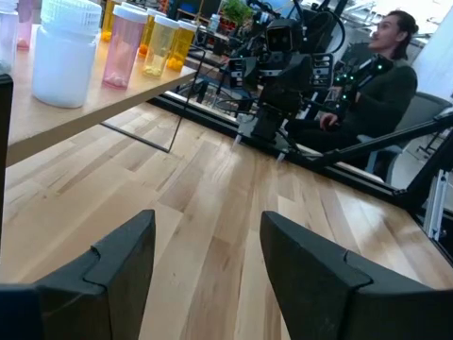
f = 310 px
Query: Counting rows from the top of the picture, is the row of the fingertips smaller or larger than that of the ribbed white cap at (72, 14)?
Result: Larger.
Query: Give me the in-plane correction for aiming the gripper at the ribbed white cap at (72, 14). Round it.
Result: Left by 7cm and up by 8cm.
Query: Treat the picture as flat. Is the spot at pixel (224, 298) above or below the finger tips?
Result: Below.
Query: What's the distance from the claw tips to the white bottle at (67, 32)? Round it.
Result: 13cm.
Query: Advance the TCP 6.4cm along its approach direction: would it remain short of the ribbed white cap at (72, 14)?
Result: Yes.
